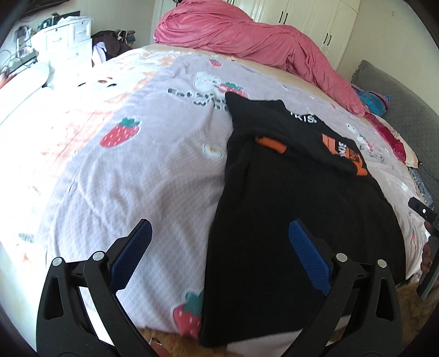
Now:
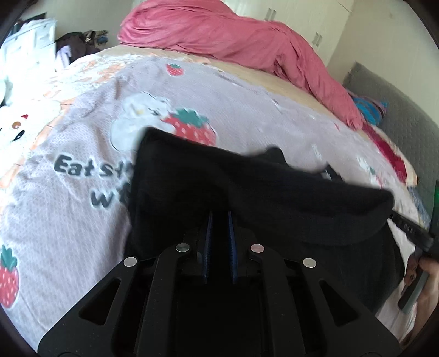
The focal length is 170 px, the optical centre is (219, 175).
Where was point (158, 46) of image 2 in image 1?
[191, 46]
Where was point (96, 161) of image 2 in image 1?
[193, 92]
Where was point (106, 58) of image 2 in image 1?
[154, 52]
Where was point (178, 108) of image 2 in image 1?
[225, 81]
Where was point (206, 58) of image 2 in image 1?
[232, 56]
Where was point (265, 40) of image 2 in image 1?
[277, 42]
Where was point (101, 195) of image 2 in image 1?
[199, 102]
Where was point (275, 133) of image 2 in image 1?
[281, 98]
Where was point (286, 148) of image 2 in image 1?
[287, 105]
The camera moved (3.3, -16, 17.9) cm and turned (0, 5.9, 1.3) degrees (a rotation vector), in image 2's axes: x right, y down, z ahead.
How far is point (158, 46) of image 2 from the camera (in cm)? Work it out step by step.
Match in image 1: (191, 46)
Lens distortion: too large to triangulate
Estimated depth: about 68.1 cm
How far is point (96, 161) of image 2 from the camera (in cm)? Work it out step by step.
Match in image 1: (193, 92)
Lens distortion: too large to triangulate
Estimated depth: about 14.3 cm
